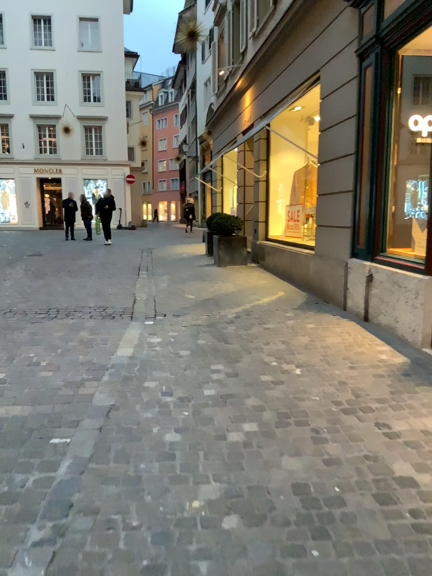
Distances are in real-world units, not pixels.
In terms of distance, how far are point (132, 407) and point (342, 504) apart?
1403 mm

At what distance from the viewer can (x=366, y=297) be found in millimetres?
4871

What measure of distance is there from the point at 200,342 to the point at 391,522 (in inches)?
102

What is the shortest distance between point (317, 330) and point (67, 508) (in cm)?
312

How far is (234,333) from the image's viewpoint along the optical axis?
457cm

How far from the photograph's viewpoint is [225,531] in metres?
1.83

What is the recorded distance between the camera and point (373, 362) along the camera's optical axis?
3689mm

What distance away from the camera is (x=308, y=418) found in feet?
9.09

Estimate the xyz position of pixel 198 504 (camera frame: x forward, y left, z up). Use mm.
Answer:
(1985, 71, -921)

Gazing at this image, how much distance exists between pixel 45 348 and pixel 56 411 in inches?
50.7

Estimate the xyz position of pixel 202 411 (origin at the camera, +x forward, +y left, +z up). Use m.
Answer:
(2.87, 0.08, -0.78)

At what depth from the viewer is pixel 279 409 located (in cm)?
289

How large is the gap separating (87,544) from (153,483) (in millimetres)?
429

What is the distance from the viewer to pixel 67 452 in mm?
2396

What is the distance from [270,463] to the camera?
230 centimetres

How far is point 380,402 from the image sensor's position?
296 centimetres

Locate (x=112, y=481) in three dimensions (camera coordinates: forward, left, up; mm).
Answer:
(2146, 459, -895)

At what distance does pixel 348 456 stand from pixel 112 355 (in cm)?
216
